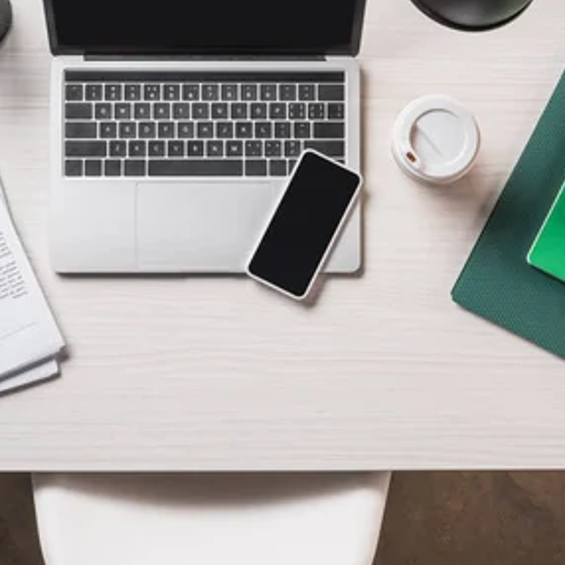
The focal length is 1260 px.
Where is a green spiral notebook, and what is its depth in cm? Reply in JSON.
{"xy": [542, 184], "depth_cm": 121.8}
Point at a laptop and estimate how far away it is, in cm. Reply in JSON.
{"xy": [198, 60], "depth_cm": 121.0}
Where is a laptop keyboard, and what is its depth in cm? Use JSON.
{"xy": [200, 123], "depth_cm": 120.7}
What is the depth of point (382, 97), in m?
1.23
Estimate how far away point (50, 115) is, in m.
1.22
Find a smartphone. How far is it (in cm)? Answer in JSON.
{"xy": [305, 224], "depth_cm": 119.6}
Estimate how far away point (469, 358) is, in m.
1.20
